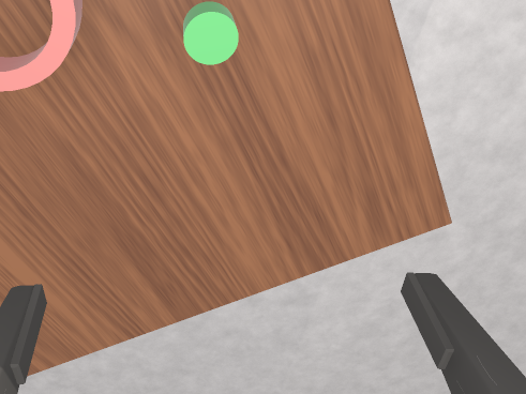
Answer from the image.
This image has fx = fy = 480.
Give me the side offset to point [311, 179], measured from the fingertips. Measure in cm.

My estimate is 8.8 cm to the right.

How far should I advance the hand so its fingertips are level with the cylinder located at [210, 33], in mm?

186 mm along the approach axis.

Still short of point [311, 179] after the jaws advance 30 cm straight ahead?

no

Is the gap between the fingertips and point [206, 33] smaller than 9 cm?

no

